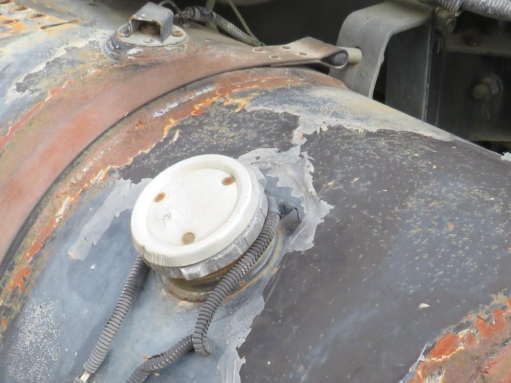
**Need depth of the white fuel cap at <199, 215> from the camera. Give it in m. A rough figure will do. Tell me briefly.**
Around 1.2 m.

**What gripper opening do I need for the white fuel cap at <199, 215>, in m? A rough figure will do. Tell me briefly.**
Approximately 0.1 m.

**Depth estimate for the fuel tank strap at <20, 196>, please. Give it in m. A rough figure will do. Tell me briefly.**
The camera is 1.4 m from the fuel tank strap at <20, 196>.

